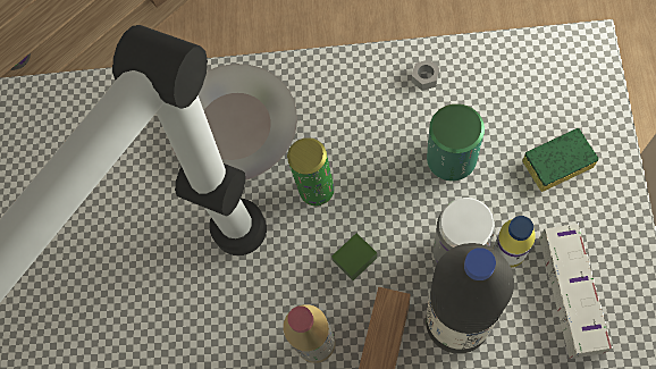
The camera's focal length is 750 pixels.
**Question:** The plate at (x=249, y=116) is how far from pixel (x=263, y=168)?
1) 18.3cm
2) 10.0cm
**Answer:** 2

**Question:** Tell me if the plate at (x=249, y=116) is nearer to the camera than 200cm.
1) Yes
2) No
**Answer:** 1

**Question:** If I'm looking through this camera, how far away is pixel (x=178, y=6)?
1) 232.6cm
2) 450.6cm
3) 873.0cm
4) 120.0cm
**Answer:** 1

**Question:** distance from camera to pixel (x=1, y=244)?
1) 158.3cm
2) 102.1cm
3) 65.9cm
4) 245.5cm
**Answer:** 3

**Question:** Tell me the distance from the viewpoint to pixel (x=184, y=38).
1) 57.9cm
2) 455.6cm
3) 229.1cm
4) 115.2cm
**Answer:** 3

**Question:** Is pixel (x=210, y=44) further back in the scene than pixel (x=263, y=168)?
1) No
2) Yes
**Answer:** 2

